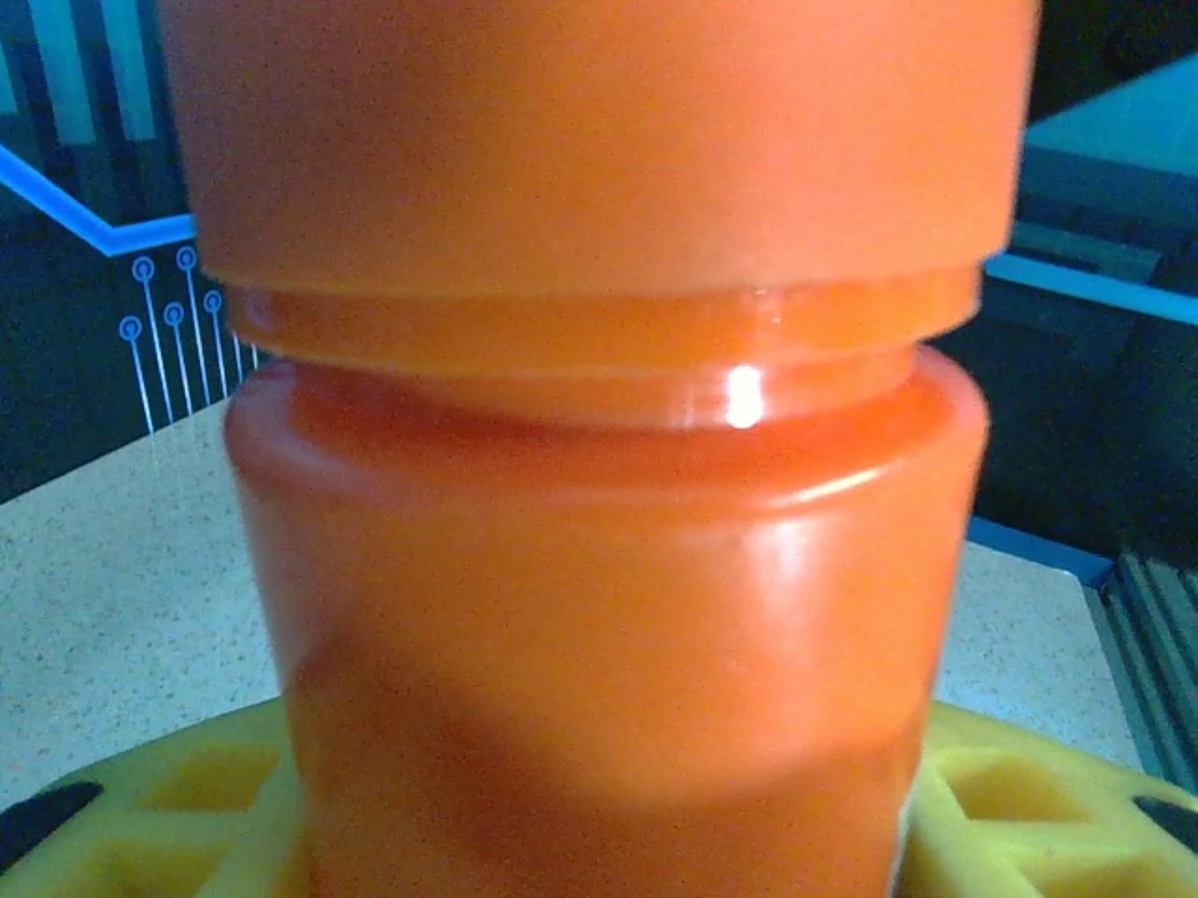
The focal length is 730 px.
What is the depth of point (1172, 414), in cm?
56.1
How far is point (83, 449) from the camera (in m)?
0.506
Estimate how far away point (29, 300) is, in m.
0.444
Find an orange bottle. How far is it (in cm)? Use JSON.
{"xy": [609, 457], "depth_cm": 4.3}
